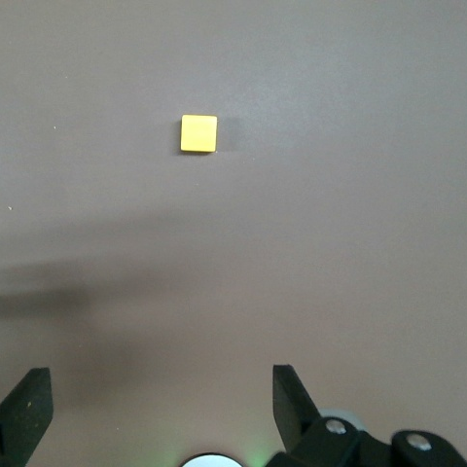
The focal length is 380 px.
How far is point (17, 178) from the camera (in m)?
0.61
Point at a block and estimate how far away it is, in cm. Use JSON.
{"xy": [198, 128], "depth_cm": 54.2}
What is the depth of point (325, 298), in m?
0.64
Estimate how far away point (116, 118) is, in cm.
58.6
